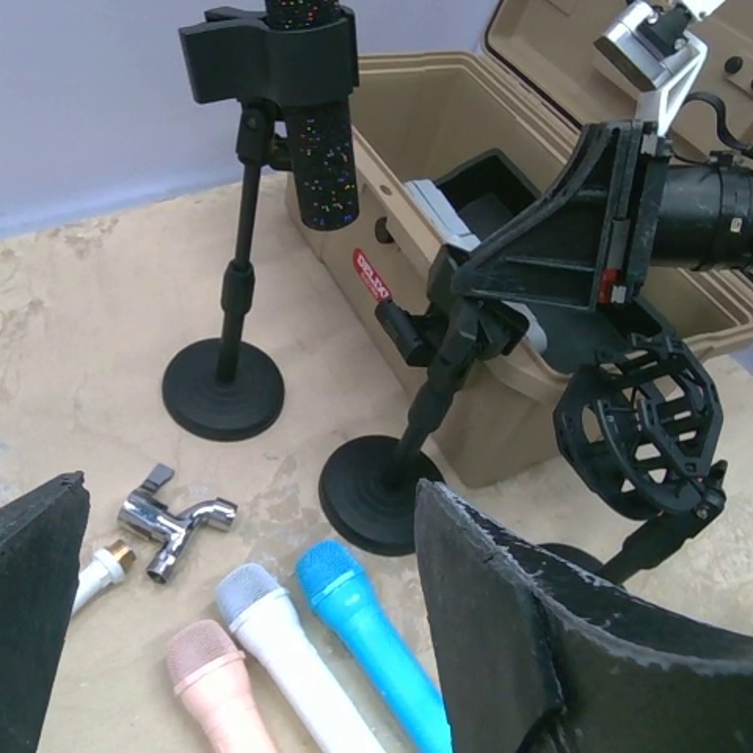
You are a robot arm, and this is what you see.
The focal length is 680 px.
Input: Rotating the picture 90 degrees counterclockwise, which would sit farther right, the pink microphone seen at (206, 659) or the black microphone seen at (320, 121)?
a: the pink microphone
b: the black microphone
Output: a: the pink microphone
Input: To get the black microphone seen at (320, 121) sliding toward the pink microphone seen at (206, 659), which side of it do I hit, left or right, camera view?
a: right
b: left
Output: a: right
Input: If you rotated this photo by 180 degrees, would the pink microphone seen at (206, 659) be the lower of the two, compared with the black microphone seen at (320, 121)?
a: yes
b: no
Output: b: no
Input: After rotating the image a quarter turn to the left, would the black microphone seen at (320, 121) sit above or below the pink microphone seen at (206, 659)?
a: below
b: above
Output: b: above
